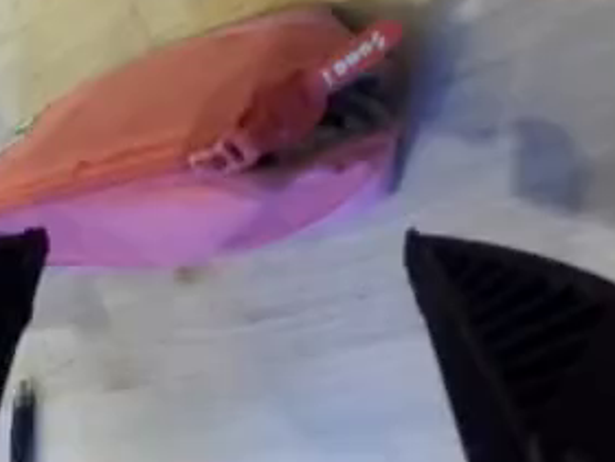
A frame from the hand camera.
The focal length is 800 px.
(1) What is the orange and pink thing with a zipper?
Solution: A zippered pouch
(2) Can you tell me whether point (x=352, y=438) or point (x=242, y=199) is closer to the camera?
Solution: Point (x=242, y=199).
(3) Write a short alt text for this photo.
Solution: A gripper's dark fingers point toward a colorful zippered pouch on a pale surface.
(4) depth from camera for the bag near (x=163, y=168)
Solution: ~257 millimetres.
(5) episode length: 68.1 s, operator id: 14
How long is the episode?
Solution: 68.1 s
(6) Hey, which is nearer the camera, point (x=168, y=179) or point (x=194, y=434)?
Solution: Point (x=168, y=179).
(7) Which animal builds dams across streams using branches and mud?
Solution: The beaver
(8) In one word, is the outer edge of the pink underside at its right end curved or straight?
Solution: Curved
(9) What is the true 3D distance from the bag near (x=163, y=168) to point (x=168, y=179)?
Solution: ~4 millimetres.
